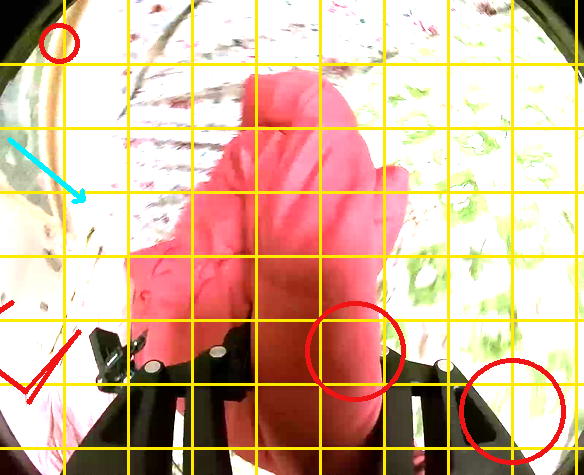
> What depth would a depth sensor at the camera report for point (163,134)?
307 mm
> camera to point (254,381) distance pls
77 mm
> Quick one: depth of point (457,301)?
115 mm
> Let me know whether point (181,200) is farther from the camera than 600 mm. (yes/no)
no
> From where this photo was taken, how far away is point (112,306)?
602 mm
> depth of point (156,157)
342 mm
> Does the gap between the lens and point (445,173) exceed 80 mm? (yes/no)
yes
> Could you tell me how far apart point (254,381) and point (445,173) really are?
190 mm
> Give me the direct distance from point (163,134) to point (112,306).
669 mm
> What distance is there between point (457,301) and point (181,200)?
514 mm
